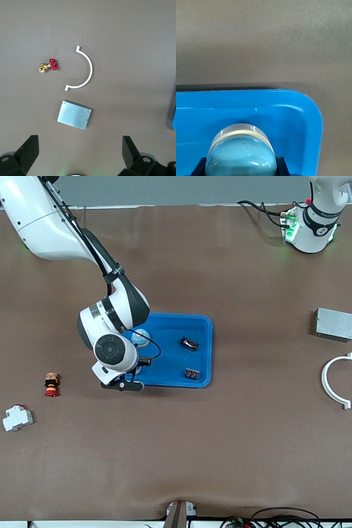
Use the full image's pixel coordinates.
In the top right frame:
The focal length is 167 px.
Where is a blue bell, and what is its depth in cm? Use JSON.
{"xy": [241, 170], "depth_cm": 11.8}
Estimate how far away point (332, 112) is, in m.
0.170
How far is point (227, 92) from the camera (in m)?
0.128
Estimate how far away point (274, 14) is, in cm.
13.8
